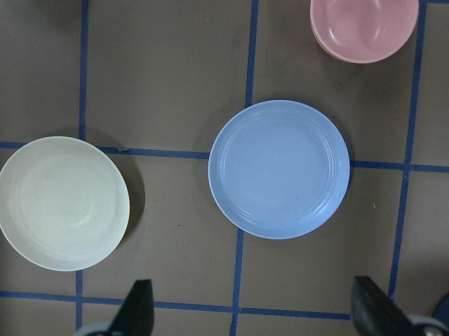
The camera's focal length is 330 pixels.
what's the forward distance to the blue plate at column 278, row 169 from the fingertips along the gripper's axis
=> 32.8 centimetres
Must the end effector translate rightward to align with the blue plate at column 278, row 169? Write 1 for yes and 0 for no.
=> 1
